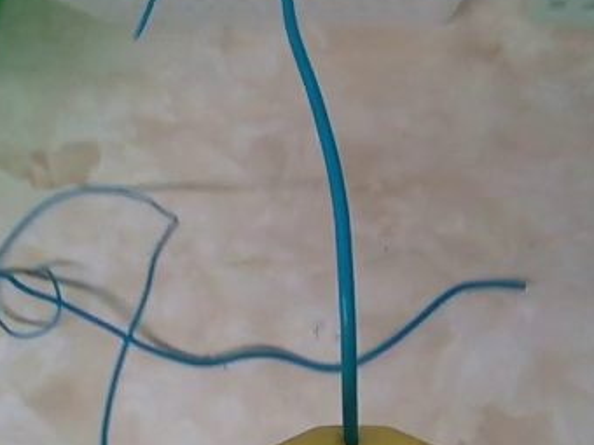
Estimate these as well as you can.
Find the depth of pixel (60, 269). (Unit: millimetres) 344 millimetres
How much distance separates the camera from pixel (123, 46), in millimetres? 370 millimetres
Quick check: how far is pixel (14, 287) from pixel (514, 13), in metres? 0.278 metres
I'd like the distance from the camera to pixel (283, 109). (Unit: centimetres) 33.8 centimetres
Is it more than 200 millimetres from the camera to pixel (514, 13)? Yes
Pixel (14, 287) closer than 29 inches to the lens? Yes
